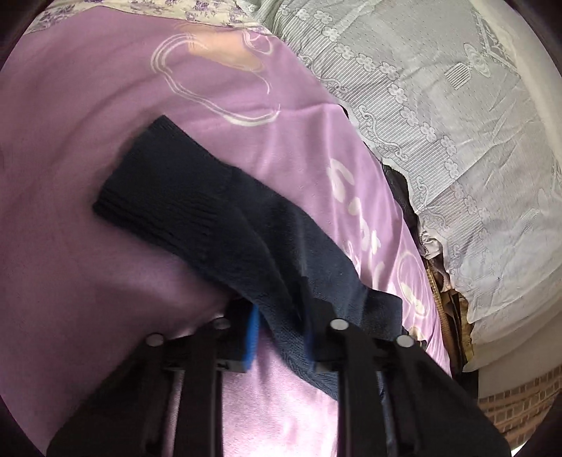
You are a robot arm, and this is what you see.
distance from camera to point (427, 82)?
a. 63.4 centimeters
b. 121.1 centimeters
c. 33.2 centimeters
c
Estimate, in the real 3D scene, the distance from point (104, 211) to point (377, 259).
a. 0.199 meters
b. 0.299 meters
b
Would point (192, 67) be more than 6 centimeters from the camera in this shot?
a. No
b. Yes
b
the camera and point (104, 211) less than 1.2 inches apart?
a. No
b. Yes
a
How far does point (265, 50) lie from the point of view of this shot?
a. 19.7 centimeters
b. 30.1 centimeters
b
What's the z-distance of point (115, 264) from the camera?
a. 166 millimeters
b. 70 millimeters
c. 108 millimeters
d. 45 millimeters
b
